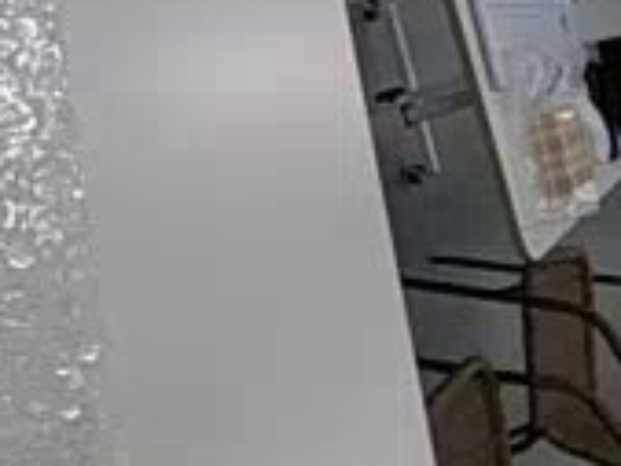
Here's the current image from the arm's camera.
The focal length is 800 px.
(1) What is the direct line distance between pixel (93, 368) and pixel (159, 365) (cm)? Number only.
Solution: 5.0
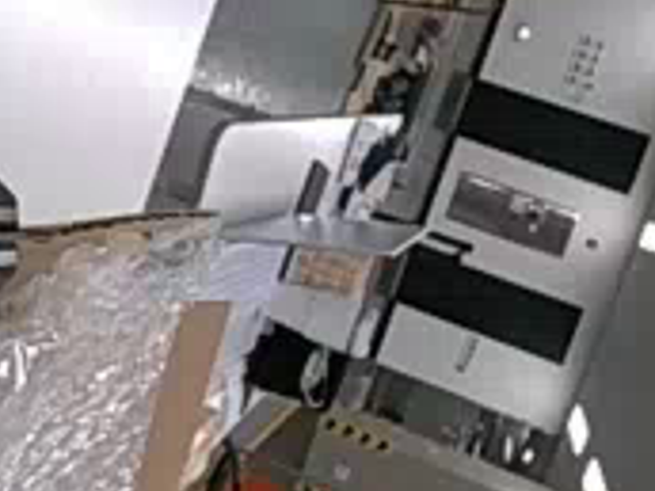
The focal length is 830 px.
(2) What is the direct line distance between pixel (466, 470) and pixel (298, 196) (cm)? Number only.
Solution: 714.7
